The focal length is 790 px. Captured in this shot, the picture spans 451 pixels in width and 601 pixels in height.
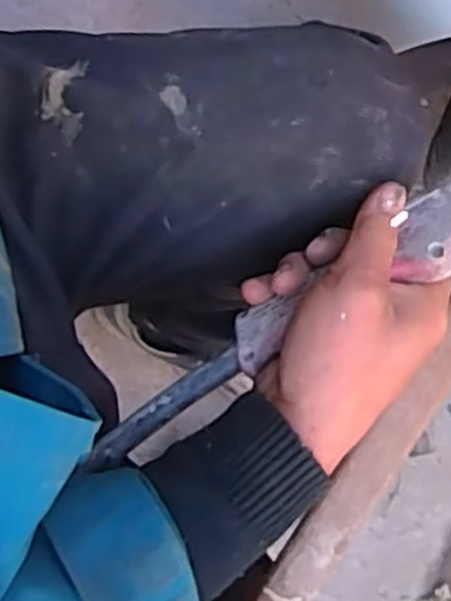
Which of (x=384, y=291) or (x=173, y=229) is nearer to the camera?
(x=384, y=291)

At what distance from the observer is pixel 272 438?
0.39 m

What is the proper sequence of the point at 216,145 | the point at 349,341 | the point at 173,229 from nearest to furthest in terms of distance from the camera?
1. the point at 349,341
2. the point at 216,145
3. the point at 173,229

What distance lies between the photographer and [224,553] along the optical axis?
38.1 centimetres

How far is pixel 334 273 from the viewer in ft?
1.31

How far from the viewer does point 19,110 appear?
0.46 meters

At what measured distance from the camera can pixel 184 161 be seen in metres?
0.44

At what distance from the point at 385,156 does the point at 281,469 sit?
172 mm

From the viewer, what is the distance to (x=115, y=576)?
370 mm

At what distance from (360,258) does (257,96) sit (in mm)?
106

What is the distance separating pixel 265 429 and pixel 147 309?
403 mm

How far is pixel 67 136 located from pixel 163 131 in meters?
0.06

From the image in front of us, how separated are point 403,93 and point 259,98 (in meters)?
0.08

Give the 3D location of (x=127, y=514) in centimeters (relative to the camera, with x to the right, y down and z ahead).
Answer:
(-4.6, 10.0, 38.7)

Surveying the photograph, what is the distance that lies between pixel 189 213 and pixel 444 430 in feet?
1.95

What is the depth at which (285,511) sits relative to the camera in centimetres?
38.7

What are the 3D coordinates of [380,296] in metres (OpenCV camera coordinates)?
(0.076, -0.002, 0.389)

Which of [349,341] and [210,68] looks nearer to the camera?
[349,341]

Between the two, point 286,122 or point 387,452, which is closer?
point 286,122

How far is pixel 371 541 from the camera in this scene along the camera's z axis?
36.71 inches

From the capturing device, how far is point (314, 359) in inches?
15.18

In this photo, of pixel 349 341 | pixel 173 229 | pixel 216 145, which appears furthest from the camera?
pixel 173 229

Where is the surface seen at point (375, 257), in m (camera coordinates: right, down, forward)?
(0.075, -0.022, 0.393)
